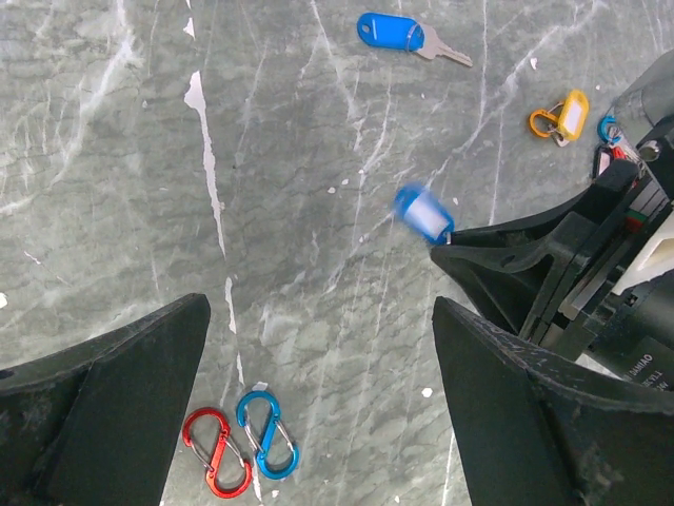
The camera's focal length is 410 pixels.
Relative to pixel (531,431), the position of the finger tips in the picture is higher.
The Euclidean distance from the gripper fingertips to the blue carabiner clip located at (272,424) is 111 millimeters.
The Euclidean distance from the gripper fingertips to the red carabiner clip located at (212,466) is 128 millimeters.
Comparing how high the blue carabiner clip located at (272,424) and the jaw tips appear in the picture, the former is lower.
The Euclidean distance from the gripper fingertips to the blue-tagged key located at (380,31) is 202 millimeters.
